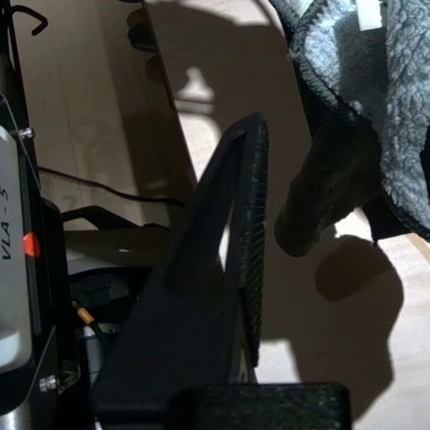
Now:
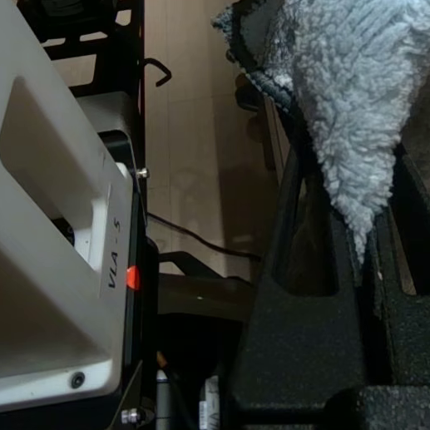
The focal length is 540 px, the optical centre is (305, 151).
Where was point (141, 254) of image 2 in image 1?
[38, 219]
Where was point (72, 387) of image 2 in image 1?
out of view
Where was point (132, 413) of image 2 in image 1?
[51, 380]
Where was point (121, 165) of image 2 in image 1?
out of view
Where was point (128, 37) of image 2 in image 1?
out of view
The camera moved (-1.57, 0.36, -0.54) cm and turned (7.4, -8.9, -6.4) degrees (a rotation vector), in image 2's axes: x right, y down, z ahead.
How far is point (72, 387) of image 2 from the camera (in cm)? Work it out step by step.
Same point in image 1: out of view, so can't triangulate
Depth ≈ 34.6 cm
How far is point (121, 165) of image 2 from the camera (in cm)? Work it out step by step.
Same point in image 1: out of view, so can't triangulate
Depth ≈ 45.9 cm
